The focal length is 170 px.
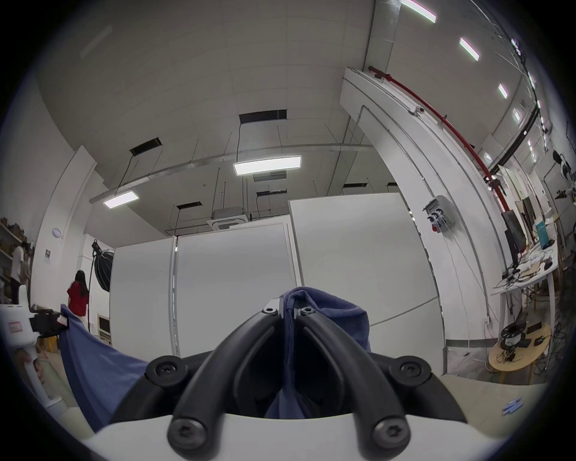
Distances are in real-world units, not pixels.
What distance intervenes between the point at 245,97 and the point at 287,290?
4.237 m

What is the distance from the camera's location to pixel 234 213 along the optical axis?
426.7cm

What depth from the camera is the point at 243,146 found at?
175.64 inches

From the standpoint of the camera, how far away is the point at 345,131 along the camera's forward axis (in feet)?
14.561

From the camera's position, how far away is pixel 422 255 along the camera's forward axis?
48.42 inches

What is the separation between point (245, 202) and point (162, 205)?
3.784 meters

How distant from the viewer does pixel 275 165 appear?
2.964 m

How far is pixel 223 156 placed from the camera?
3.492 m

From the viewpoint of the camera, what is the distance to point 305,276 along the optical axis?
1.170 m

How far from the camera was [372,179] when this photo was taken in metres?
6.837

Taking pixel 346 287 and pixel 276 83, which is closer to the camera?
pixel 346 287

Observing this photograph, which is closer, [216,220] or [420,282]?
[420,282]

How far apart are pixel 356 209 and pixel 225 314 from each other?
1357 millimetres

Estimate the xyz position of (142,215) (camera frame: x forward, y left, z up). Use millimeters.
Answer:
(6279, 7049, 741)

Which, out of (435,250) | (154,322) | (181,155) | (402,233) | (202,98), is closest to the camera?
(154,322)

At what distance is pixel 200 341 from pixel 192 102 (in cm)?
463.2

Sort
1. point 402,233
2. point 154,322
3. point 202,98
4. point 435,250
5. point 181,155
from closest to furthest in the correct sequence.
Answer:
1. point 154,322
2. point 402,233
3. point 435,250
4. point 202,98
5. point 181,155

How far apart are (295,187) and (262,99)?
12.776ft

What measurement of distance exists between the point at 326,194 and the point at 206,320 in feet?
23.982

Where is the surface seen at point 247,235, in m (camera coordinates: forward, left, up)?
(1.335, 0.319, -0.033)

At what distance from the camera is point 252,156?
3.685 metres

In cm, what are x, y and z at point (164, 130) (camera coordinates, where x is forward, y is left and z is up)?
(327.9, 332.9, 271.1)

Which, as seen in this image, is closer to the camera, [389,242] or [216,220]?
[389,242]
